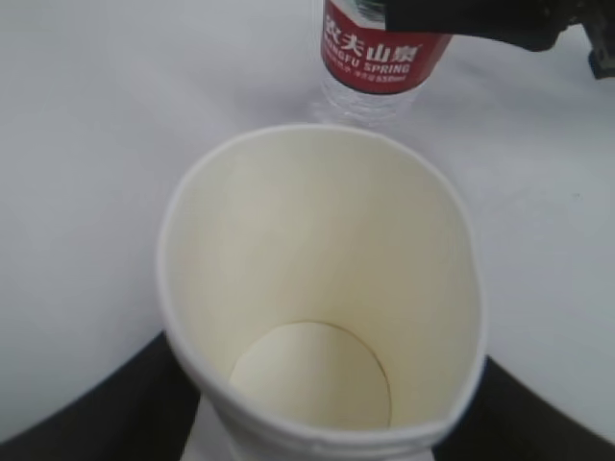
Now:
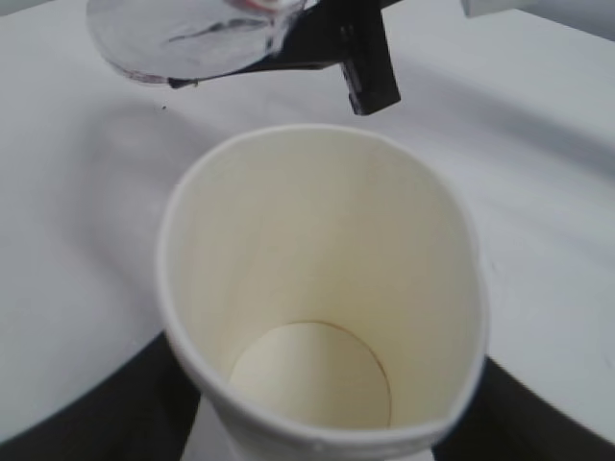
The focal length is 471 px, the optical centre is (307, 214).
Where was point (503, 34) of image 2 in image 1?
out of view
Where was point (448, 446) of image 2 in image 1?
on the gripper
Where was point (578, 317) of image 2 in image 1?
out of view
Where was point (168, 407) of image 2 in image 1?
on the gripper
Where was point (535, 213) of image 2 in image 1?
out of view
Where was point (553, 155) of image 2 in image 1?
out of view
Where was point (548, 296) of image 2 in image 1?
out of view
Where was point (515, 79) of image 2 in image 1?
out of view
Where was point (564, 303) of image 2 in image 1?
out of view
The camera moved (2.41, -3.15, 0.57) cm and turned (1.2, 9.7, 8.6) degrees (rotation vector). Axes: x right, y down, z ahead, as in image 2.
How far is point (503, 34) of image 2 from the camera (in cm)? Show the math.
Same point in image 1: out of view, so can't triangulate
Depth by eye ≈ 53.8 cm
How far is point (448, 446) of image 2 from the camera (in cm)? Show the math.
Same point in image 1: it moves with the camera, so can't triangulate
Depth by eye ≈ 9.9 cm
